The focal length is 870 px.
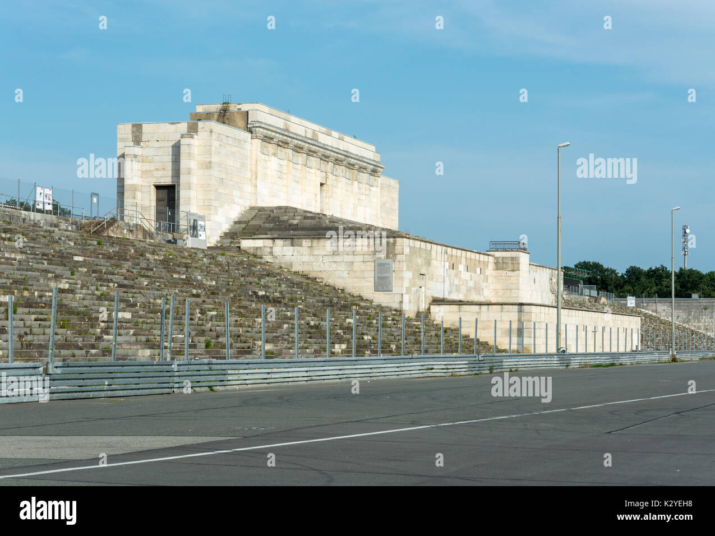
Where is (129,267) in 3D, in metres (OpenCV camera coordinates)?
(-9.37, -0.03, 35.86)

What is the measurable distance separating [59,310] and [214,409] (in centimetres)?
932

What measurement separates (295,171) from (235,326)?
3213cm

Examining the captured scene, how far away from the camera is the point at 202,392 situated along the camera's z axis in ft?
78.9

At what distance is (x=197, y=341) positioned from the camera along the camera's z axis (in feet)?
95.9

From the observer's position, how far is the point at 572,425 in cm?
1579

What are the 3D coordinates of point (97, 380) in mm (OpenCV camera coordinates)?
(-6302, 2729, 21146)

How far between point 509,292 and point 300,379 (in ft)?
127

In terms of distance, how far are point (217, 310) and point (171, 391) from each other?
9950 millimetres

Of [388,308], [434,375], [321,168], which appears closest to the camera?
[434,375]

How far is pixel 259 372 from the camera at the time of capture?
86.0 feet

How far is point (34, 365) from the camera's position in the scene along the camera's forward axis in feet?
64.6

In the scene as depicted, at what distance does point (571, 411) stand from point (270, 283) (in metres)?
26.6

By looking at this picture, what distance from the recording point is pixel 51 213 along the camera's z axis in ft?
142

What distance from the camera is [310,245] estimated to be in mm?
51964

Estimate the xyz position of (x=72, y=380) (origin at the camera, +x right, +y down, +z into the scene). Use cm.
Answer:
(-674, 267, 2060)

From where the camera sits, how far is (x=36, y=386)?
64.8ft

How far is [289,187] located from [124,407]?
44.1 m

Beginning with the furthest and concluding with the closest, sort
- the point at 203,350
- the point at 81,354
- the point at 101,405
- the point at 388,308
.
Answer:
1. the point at 388,308
2. the point at 203,350
3. the point at 81,354
4. the point at 101,405

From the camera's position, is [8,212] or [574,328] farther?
[574,328]

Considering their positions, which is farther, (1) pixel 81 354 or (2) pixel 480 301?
(2) pixel 480 301

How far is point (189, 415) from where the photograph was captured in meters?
17.4

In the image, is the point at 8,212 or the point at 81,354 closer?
the point at 81,354
